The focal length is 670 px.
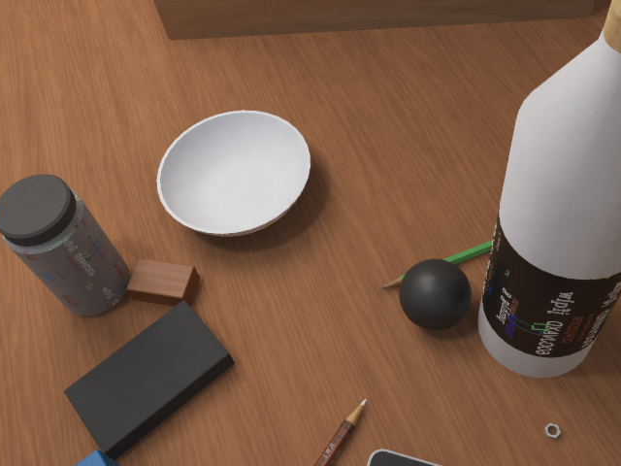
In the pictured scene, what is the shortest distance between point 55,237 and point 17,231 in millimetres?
26

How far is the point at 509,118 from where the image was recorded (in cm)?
65.5

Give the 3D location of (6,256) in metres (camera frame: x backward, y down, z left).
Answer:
(-0.639, 0.023, 0.290)

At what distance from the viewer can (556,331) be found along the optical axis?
1.453 feet

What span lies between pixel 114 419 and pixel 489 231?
1.141 feet

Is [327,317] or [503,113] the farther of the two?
[503,113]

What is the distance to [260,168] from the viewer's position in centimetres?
65.4

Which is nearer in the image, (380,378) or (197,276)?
(380,378)

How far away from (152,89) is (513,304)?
476mm

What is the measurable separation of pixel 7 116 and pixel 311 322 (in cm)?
43.7

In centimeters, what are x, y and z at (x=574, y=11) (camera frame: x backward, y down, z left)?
(-71.2, -23.6, -28.1)

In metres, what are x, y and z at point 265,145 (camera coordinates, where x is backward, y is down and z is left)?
(-0.654, -0.086, 0.044)

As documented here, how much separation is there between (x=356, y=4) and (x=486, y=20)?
0.14 meters

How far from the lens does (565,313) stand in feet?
1.38

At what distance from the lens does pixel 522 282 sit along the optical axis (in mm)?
414

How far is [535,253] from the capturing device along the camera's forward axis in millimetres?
383

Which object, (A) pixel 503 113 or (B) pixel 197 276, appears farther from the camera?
(A) pixel 503 113

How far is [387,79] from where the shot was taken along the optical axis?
27.74 inches

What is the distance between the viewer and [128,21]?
2.659 ft

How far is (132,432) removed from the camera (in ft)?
1.67

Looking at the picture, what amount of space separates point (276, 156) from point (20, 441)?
33.2cm

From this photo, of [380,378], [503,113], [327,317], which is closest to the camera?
[380,378]

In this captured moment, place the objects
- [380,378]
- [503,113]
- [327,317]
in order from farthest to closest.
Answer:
[503,113] > [327,317] > [380,378]
